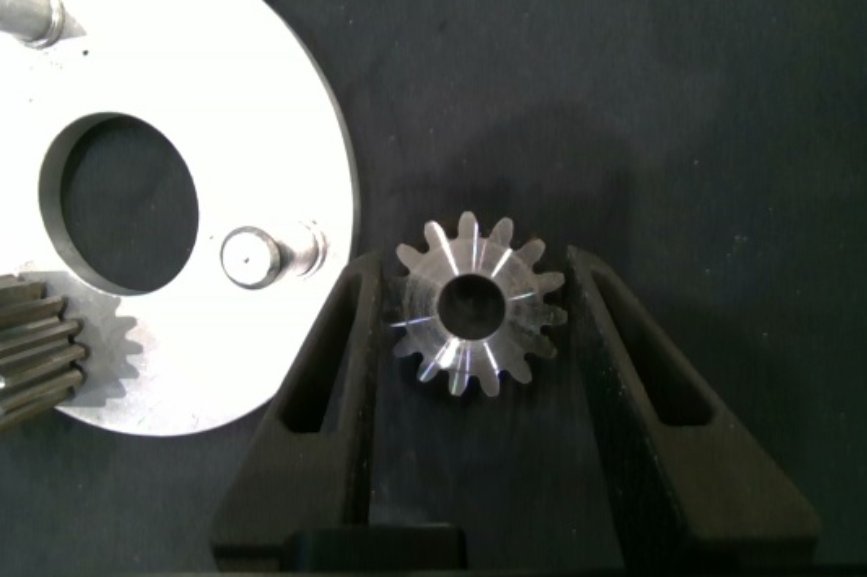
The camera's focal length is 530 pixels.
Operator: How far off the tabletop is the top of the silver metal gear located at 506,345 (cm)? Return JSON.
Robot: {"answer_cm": 2.3}
